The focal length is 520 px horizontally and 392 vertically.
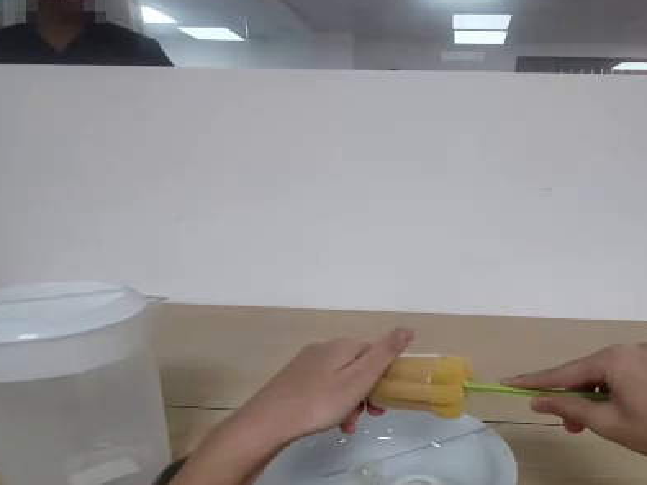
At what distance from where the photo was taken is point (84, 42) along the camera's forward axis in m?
1.621

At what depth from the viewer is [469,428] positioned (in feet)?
1.335

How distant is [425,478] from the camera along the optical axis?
380 millimetres

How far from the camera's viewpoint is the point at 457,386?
28.2 centimetres

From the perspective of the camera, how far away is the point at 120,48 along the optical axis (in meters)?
1.663

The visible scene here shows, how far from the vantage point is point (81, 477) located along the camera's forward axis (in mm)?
449

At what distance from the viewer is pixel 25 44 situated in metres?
1.655

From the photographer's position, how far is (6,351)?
0.384 meters
